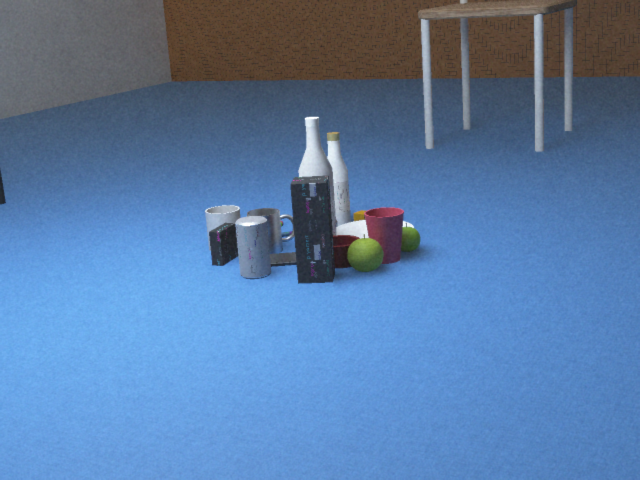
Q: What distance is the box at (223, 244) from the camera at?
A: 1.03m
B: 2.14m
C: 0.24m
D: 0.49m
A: B
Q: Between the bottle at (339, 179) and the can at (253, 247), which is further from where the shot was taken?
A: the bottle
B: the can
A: A
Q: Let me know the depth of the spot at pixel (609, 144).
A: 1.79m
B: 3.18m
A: B
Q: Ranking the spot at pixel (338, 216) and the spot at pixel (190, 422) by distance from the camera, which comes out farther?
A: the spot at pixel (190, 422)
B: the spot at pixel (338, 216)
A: B
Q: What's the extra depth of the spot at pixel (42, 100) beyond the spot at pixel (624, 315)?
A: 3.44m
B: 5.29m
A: A
